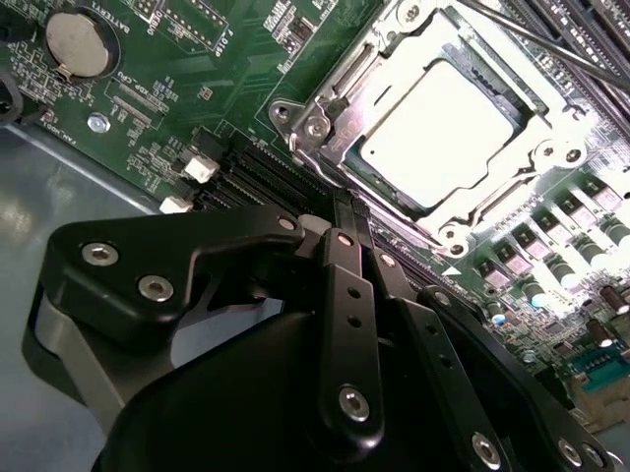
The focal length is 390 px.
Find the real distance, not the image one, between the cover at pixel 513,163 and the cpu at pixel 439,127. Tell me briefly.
They're about 0.032 m apart.

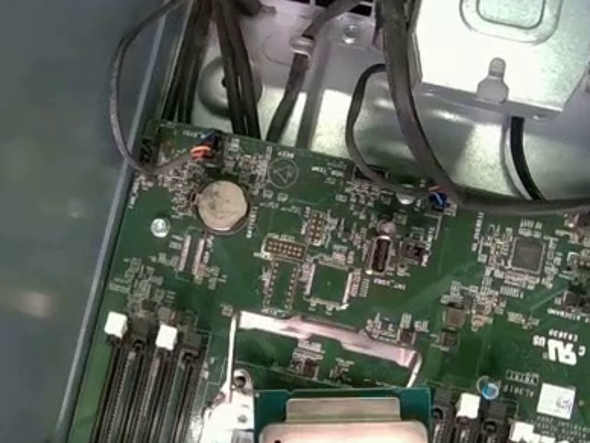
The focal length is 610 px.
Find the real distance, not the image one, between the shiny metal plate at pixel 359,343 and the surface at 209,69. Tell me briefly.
They're about 0.135 m apart.

